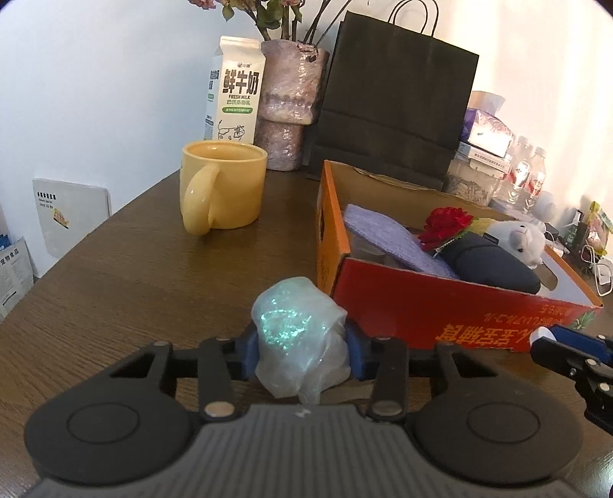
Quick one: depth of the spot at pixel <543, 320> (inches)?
Its depth is about 7.3in.
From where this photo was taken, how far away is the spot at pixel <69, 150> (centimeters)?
61.3cm, roughly.
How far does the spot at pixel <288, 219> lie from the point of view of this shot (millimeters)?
The depth is 350mm.
